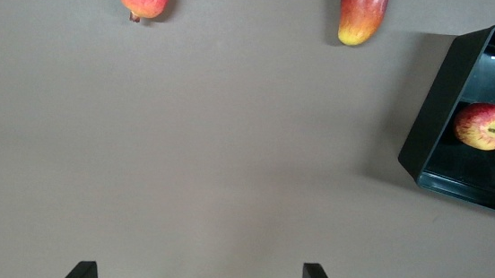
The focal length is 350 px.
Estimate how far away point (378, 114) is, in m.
0.588
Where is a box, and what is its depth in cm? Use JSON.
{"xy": [445, 166], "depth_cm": 60.1}
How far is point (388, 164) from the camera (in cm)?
61.0
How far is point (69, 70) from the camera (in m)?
0.620
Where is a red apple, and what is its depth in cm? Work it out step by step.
Location: (481, 123)
Edges: (479, 103), (479, 149)
Span in the image = 149 - 103 = 46 px
True span ~ 6.9 cm
Depth = focal length * true span / span in the image = 350 * 6.9 / 46 = 52.5 cm
